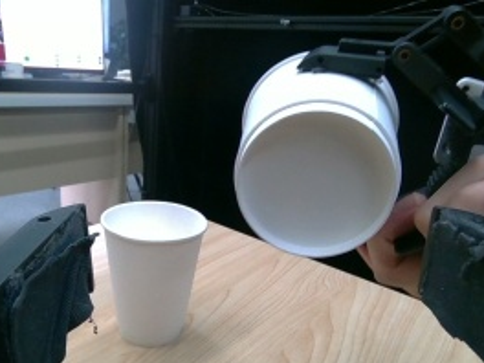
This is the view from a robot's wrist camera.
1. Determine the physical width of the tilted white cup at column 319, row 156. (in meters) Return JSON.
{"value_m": 0.06}
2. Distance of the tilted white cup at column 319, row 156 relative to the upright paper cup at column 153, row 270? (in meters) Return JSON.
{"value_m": 0.20}
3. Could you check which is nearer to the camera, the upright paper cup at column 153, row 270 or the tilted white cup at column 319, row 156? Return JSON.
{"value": "tilted white cup"}
